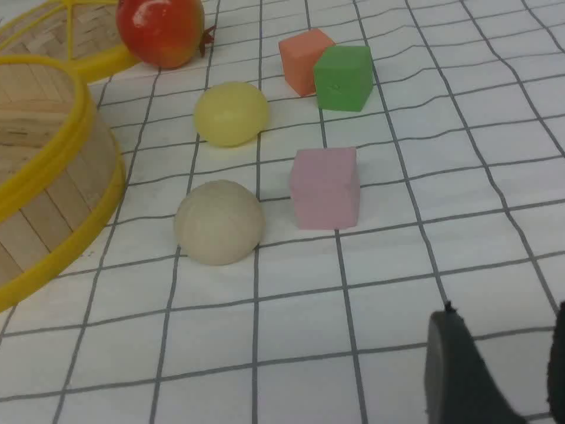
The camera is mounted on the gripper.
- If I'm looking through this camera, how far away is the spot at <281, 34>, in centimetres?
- Somewhere near 52.9 centimetres.
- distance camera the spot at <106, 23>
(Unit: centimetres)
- 54.4 centimetres.
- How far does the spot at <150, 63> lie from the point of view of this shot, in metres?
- Roughly 0.509 metres.
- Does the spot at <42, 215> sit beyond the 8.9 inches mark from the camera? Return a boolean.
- true
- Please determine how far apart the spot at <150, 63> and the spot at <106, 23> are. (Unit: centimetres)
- Best guess: 8.0 centimetres.
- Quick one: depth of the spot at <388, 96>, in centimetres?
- The spot at <388, 96> sits about 41.4 centimetres away.
